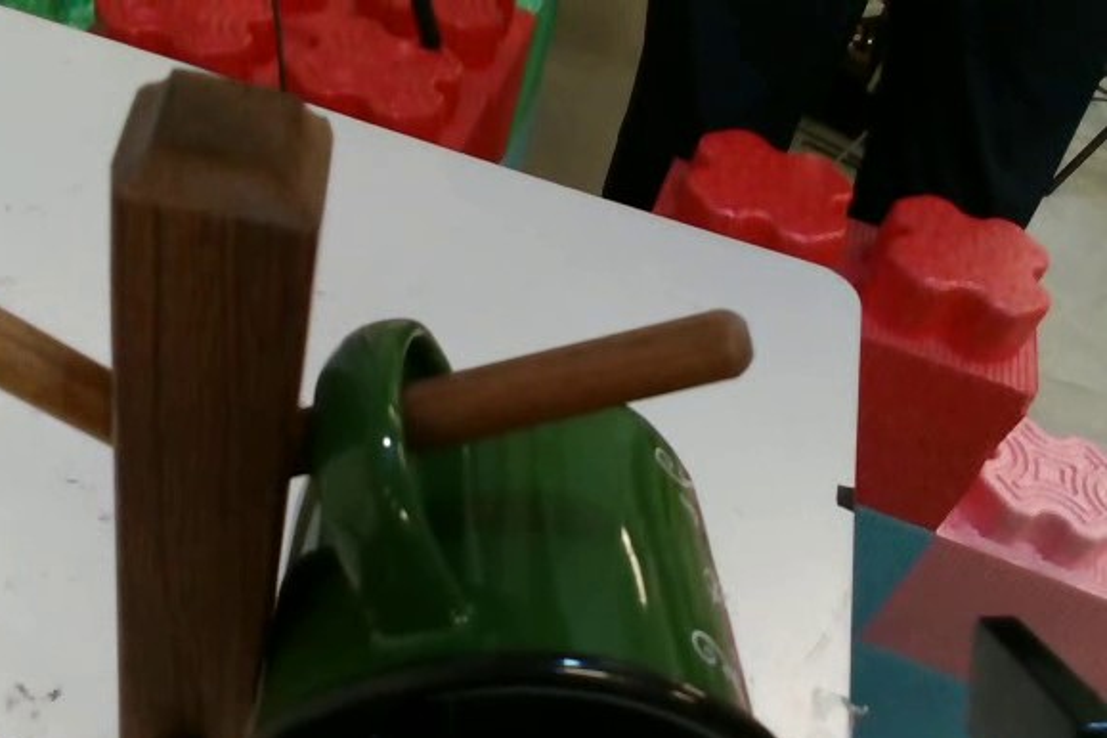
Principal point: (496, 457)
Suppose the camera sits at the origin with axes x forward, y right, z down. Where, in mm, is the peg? [146, 10, -10]
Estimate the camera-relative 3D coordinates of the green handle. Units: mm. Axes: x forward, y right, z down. [146, -14, 3]
